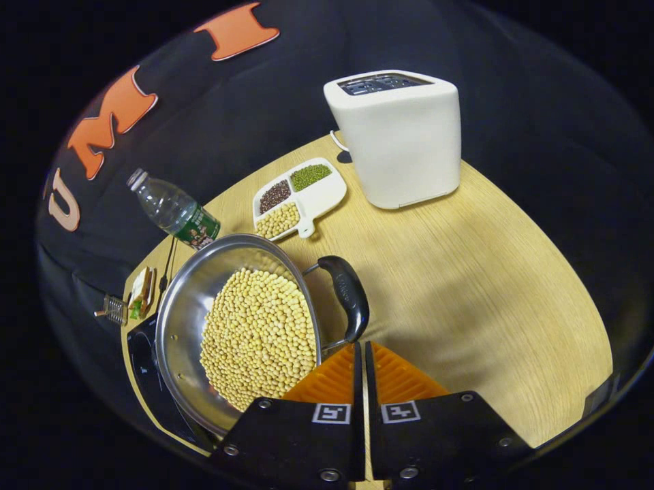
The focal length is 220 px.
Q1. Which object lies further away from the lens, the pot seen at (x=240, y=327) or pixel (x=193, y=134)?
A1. pixel (x=193, y=134)

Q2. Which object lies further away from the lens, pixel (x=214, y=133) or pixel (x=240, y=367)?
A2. pixel (x=214, y=133)

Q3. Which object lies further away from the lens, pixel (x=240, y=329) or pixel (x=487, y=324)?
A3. pixel (x=240, y=329)

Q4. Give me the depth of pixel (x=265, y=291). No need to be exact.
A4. around 0.23 m

